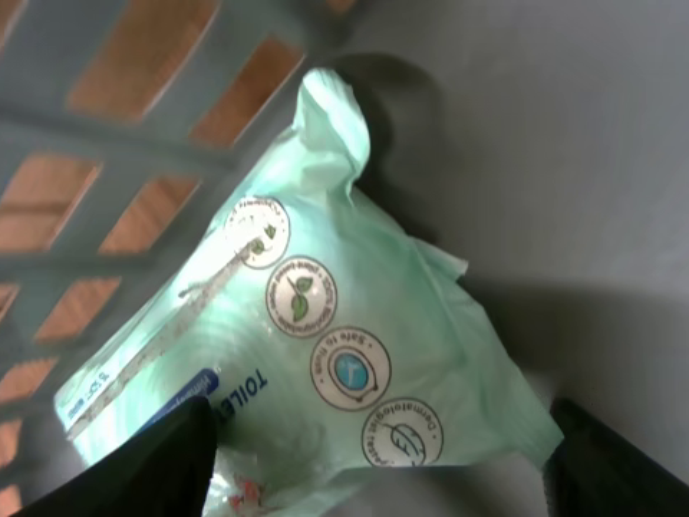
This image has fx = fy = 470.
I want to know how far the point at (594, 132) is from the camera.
Roughly 3.4in.

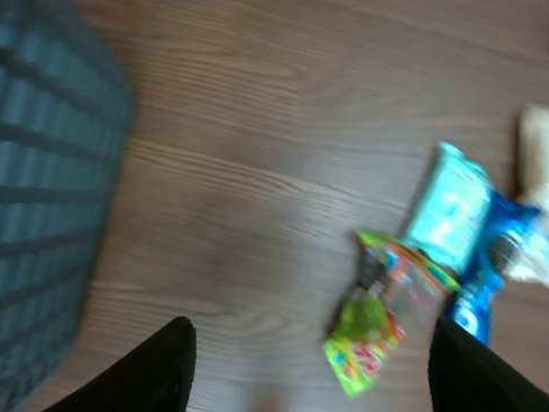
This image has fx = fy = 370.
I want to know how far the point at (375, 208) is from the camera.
Roughly 16.8in.

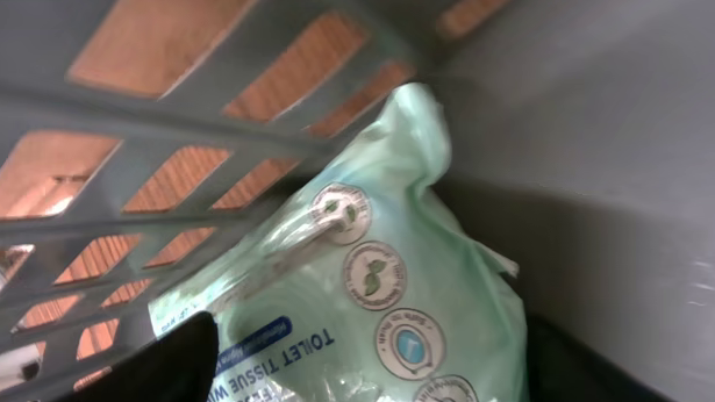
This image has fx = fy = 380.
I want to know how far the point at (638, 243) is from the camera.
Roughly 3.3in.

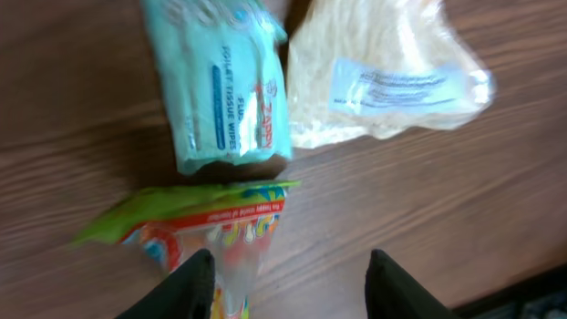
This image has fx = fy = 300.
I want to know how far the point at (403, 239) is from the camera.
Roughly 11.8in.

